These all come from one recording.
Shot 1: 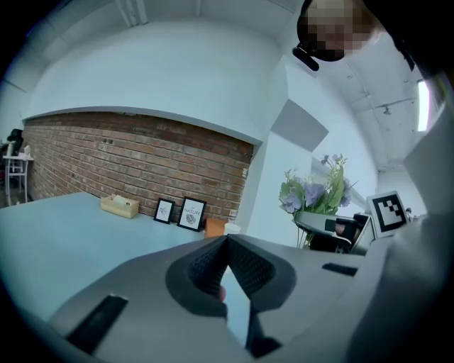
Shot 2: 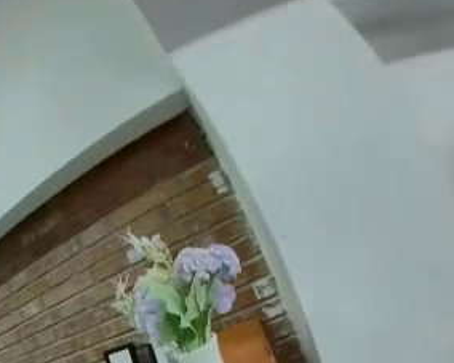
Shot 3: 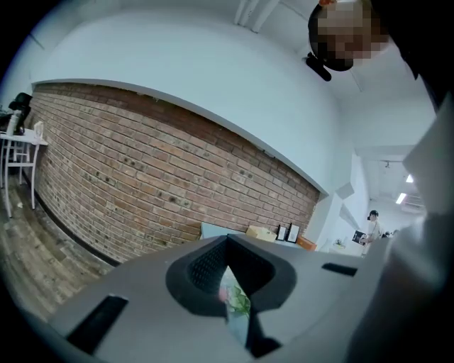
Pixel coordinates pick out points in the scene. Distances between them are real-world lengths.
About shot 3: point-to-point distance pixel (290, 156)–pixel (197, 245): 89.4 centimeters.
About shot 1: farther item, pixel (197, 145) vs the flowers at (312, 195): Pixel (197, 145).
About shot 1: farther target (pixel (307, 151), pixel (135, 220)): Pixel (307, 151).
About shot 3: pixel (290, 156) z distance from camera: 76.1 centimeters.
